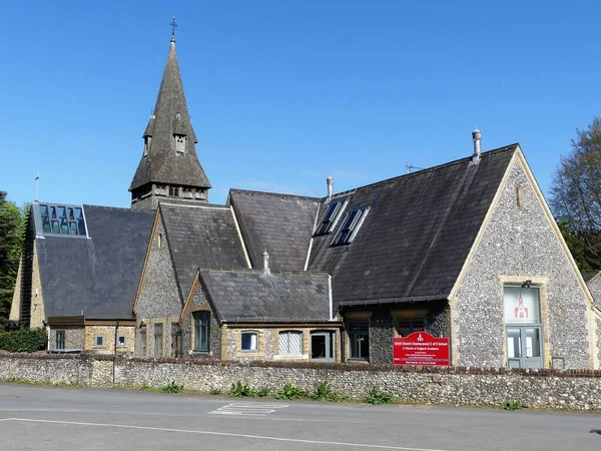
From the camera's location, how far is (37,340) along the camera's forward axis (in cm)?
4259

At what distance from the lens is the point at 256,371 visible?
80.4 ft

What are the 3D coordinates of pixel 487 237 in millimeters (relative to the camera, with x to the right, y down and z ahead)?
(6747, 416, 27844)

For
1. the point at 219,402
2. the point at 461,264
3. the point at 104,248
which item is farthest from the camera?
the point at 104,248

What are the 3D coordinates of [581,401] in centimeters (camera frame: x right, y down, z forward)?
(690, 431, 1892)

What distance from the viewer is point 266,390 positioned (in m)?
24.1

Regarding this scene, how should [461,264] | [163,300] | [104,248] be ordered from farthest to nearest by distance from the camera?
[104,248], [163,300], [461,264]

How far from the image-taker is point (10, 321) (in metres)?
50.4

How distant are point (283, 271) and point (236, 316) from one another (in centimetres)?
450

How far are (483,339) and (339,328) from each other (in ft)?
21.5

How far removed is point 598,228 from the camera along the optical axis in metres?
56.5

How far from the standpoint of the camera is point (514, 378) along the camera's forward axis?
19.8 metres

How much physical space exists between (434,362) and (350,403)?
3.21 meters

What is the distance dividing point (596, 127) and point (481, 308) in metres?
32.8

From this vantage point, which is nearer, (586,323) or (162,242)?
(586,323)

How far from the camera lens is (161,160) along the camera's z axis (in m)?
70.0

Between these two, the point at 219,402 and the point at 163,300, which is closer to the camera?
the point at 219,402

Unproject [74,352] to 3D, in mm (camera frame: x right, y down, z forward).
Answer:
(-11591, 6502, 39562)

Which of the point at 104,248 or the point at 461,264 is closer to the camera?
the point at 461,264

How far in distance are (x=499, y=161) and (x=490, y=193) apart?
1.60 m

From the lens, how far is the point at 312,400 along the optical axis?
22859mm

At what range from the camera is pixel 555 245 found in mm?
29531

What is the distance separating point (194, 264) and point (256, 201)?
224 inches
